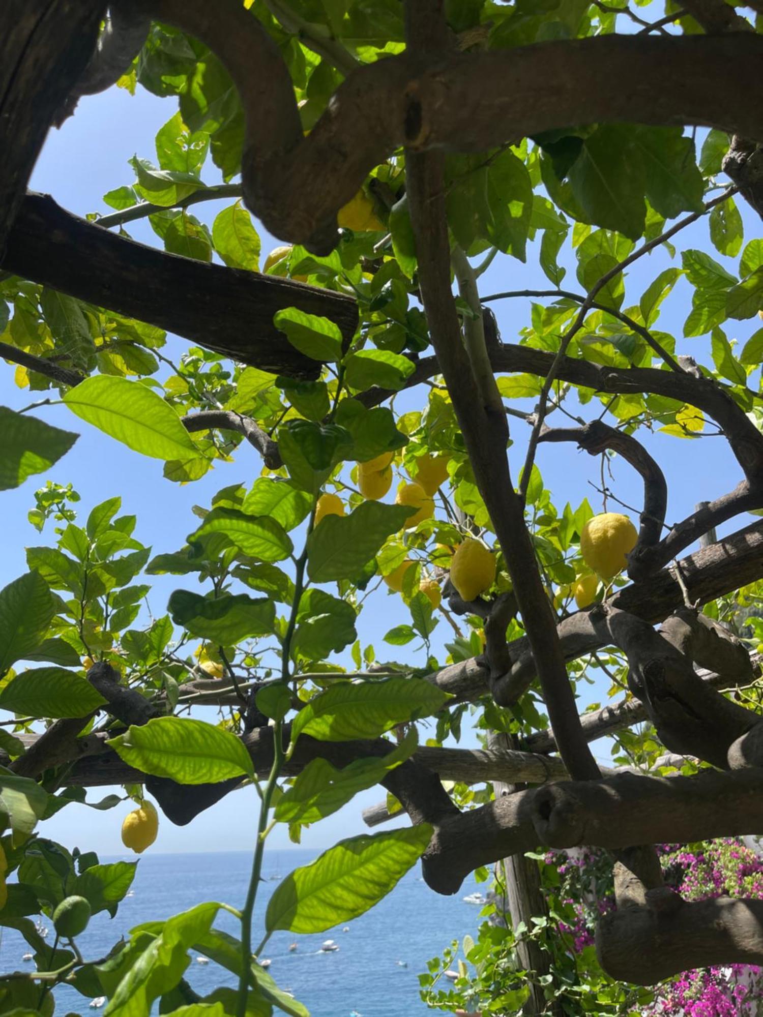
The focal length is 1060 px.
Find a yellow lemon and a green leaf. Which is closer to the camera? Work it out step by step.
Yellow lemon: at (607, 543), depth ≈ 149.5 cm
Green leaf: at (345, 879), depth ≈ 69.5 cm
Compare the depths: 69.5 < 149.5
Closer to the camera: green leaf
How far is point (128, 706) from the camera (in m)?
1.160
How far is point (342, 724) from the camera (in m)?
0.745
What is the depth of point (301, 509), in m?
0.803
